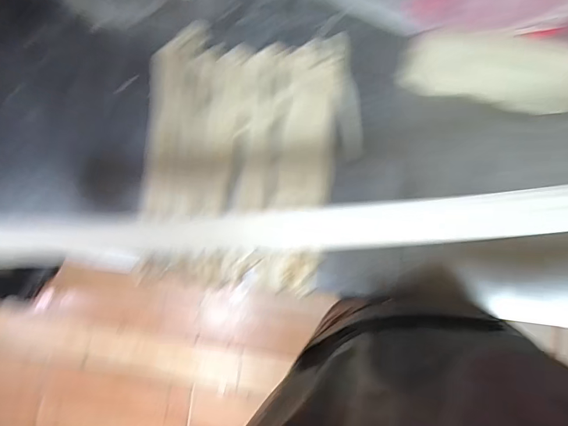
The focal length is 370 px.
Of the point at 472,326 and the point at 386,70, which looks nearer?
the point at 472,326

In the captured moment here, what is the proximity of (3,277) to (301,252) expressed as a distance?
1.359 m

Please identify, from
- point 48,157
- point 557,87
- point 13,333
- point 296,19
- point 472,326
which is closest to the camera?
point 472,326

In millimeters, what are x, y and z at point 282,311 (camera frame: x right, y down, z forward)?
(-5, 375, 1412)

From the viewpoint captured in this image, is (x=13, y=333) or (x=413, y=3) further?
(x=13, y=333)

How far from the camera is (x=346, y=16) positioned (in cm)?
54.7

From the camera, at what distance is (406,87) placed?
0.514 meters

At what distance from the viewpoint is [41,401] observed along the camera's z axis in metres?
1.492

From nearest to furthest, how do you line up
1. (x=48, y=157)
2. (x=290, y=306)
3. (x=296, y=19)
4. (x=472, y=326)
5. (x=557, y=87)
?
(x=472, y=326) → (x=557, y=87) → (x=296, y=19) → (x=48, y=157) → (x=290, y=306)

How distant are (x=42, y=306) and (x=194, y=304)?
0.677 metres

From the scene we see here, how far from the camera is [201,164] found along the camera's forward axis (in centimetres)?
56.8

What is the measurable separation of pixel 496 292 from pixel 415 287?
0.108m

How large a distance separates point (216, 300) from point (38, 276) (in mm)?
724

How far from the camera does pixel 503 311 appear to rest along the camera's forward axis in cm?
50.8

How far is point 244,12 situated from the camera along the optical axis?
1.862ft

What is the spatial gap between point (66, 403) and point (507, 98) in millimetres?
1798

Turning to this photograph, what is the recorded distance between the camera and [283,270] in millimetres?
529

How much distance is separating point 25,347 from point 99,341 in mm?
422

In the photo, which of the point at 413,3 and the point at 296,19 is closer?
the point at 413,3

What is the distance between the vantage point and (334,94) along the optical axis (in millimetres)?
540

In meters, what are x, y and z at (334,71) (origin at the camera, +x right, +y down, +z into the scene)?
(0.074, -0.207, 0.543)

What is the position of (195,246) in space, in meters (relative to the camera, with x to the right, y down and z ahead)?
(-0.130, 0.049, 0.548)

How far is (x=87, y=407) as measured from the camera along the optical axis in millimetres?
1488
